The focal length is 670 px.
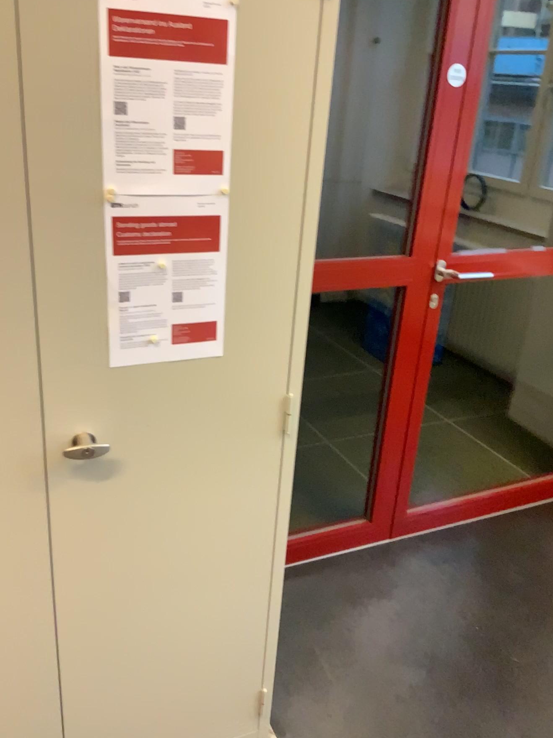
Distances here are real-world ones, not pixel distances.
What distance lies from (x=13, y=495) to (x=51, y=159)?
1.93 feet

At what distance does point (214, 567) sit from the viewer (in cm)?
146

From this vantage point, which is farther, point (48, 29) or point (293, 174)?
point (293, 174)

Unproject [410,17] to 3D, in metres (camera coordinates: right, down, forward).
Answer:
(0.91, -2.40, 4.55)

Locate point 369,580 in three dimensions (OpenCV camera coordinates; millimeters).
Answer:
(320, 729, 2354)

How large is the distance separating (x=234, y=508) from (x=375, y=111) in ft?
13.3

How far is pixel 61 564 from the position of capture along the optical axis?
4.24ft

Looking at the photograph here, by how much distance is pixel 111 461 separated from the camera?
125cm

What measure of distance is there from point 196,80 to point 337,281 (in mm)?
1069

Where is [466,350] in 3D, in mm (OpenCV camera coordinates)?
(1223, -117, 4351)

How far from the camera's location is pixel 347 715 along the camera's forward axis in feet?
6.08

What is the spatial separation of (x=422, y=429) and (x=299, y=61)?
8.53ft

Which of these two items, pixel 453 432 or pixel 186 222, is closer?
pixel 186 222

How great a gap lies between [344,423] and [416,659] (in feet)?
4.98

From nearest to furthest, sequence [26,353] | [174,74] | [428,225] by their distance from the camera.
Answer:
[174,74] → [26,353] → [428,225]

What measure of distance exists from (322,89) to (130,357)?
1.86 ft

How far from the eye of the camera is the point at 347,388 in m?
3.85

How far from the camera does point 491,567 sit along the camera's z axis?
97.6 inches

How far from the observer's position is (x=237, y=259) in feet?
3.91

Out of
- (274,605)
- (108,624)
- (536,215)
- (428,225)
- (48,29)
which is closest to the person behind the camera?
(48,29)

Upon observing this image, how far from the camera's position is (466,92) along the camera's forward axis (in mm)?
1932

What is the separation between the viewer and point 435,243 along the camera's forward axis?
211cm

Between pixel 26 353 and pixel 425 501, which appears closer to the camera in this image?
pixel 26 353
